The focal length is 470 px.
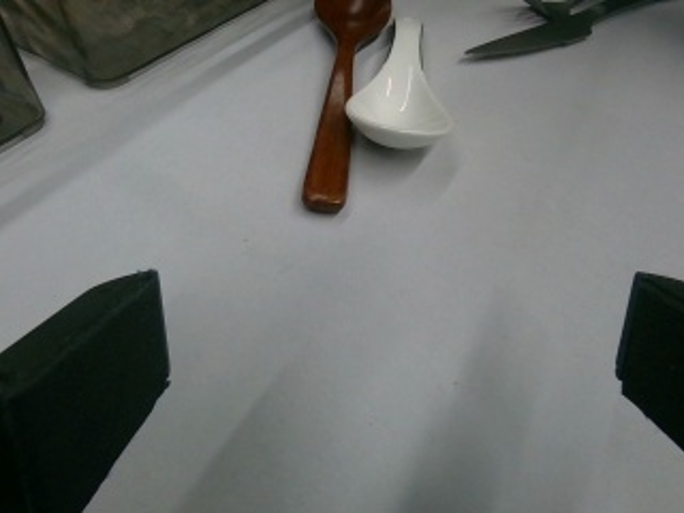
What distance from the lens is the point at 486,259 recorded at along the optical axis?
0.532ft

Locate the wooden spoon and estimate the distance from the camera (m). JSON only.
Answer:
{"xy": [336, 105], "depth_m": 0.196}

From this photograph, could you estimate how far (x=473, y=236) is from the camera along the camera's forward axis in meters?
0.168

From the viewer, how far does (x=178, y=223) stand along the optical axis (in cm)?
16.0

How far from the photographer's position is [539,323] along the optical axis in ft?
0.484

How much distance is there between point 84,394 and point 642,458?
0.136m

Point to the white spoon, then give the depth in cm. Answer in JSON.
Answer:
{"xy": [396, 97], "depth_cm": 19.9}

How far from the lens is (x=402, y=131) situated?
0.169 meters

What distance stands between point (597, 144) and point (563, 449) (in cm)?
14.7

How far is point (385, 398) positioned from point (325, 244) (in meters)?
0.057

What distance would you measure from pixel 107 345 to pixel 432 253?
0.117 metres

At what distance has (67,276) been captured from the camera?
0.469ft

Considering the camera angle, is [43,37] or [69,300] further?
[43,37]

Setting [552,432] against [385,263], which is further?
[385,263]

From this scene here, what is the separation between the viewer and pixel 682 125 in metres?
0.227

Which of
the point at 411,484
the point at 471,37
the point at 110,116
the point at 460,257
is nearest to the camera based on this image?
the point at 411,484

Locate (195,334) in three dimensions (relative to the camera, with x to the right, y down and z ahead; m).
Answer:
(-0.042, 0.023, 0.135)

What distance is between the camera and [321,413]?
124mm

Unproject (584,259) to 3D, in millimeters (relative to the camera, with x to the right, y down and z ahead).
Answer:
(88, 1, 166)
